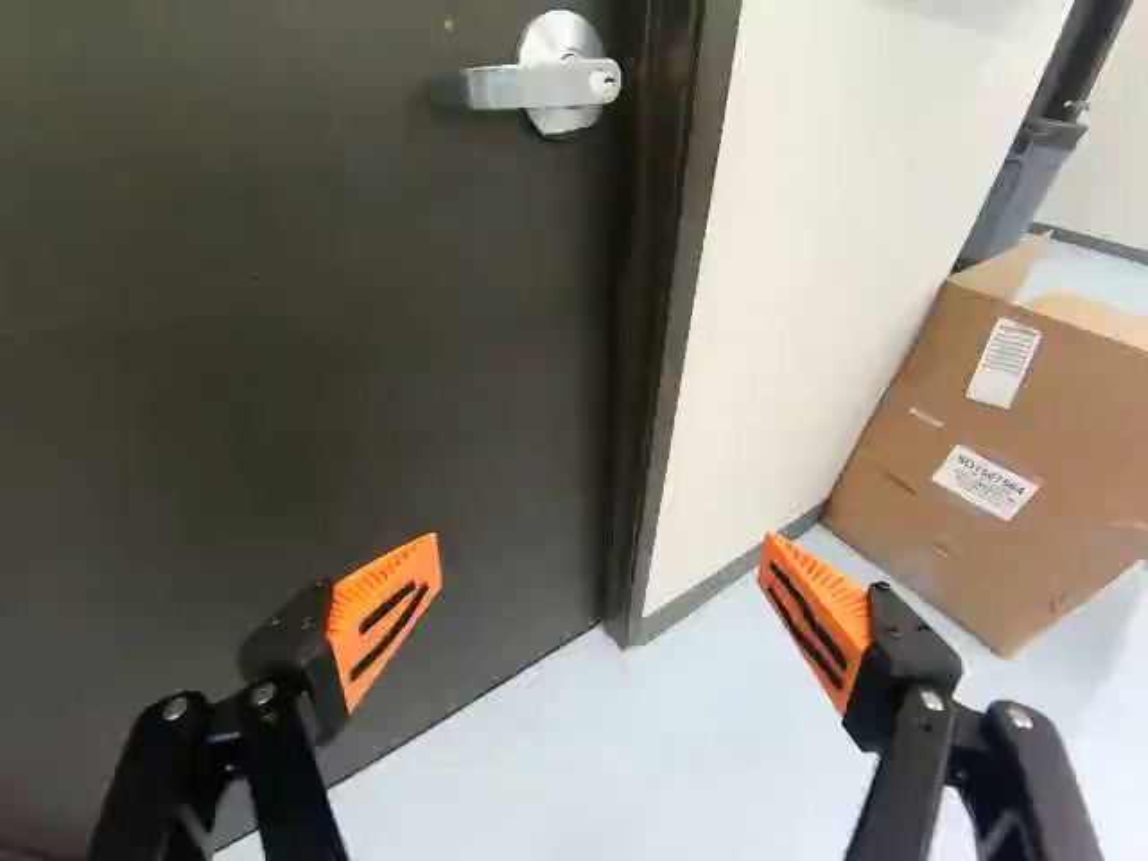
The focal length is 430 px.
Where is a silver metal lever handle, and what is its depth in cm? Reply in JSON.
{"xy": [576, 81], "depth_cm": 31.0}
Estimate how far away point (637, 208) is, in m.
0.438
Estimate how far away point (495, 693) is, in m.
0.848
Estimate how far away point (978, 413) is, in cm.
80.7
